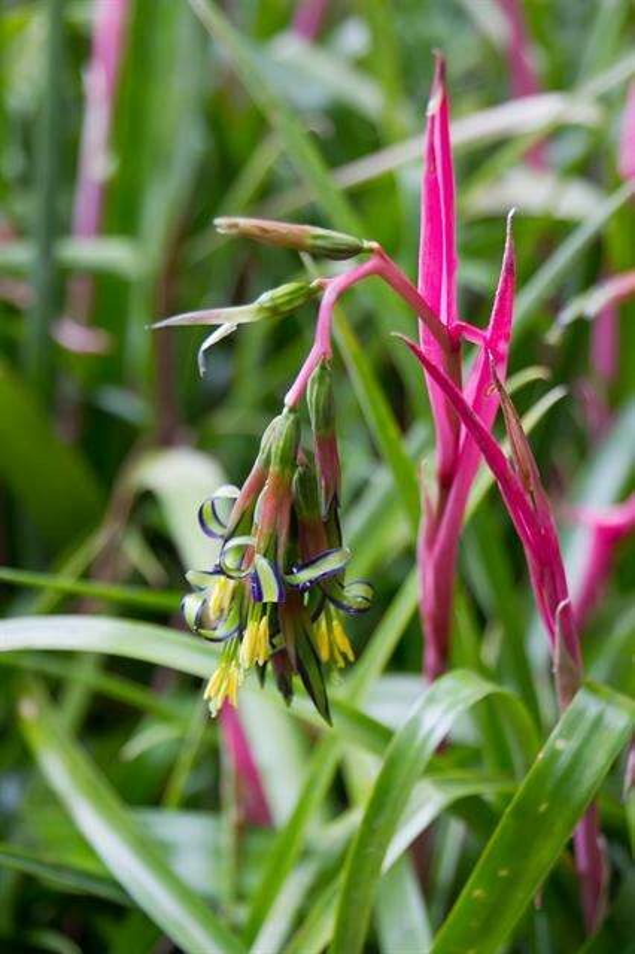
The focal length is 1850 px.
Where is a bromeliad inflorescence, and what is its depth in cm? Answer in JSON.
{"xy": [279, 562], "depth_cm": 49.4}
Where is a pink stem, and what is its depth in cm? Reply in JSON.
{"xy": [327, 325], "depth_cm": 48.5}
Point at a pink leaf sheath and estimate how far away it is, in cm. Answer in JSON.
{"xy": [552, 616], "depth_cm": 55.6}
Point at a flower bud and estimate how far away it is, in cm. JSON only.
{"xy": [295, 237], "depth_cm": 48.8}
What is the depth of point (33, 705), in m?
0.773
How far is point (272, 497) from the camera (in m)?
0.487
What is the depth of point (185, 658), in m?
0.623
